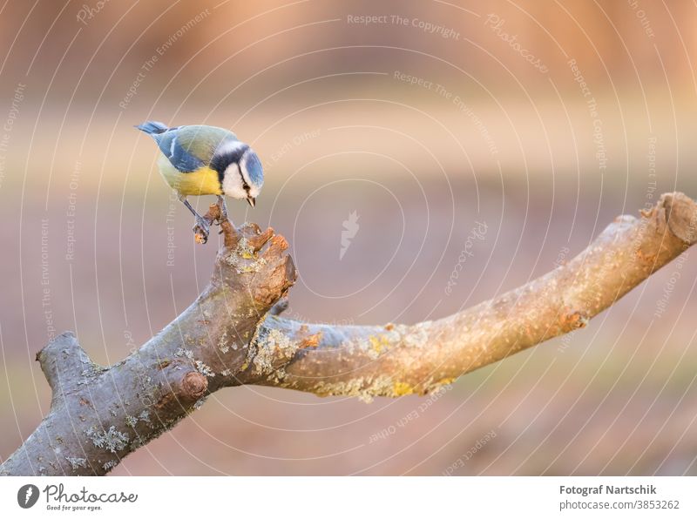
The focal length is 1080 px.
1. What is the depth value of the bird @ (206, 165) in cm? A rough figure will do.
79 cm
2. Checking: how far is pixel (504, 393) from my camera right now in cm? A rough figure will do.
103 cm
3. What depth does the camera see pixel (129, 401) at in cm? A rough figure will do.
72 cm
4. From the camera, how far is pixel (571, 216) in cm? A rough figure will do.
117 cm
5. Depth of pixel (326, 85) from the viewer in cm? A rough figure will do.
106 cm
